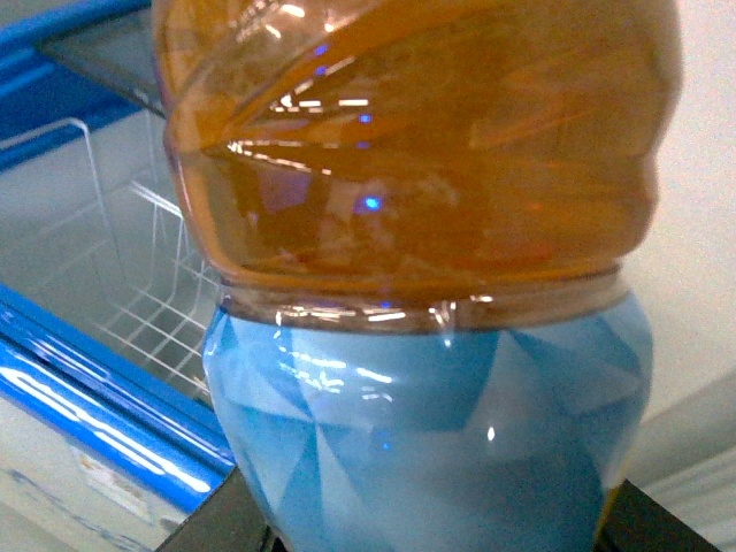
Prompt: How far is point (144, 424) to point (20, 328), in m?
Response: 0.119m.

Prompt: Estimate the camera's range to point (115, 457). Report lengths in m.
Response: 0.289m.

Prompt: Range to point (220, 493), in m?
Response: 0.076m.

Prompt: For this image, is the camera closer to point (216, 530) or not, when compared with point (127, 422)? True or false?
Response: True.

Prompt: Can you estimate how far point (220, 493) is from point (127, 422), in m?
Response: 0.261m.

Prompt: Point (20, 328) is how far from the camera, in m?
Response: 0.320m.

